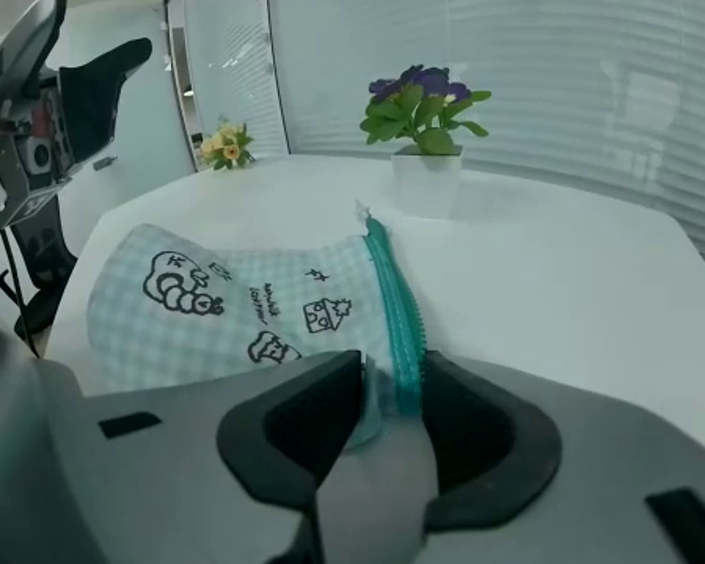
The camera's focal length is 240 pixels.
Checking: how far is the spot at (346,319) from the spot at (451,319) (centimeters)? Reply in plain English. Measured point to point, the spot at (346,319) and the spot at (451,319) are 6.4 centimetres apart.
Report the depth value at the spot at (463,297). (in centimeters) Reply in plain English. The spot at (463,297) lies at roughly 14.9 centimetres from the camera.
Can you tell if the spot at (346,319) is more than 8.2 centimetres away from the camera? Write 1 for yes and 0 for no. 1
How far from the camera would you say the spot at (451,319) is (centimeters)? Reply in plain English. The range from the camera to the spot at (451,319) is 13.8 centimetres.
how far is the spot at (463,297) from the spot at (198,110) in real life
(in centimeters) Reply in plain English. Going straight from the spot at (198,110) to the spot at (463,297) covers 183.2 centimetres.
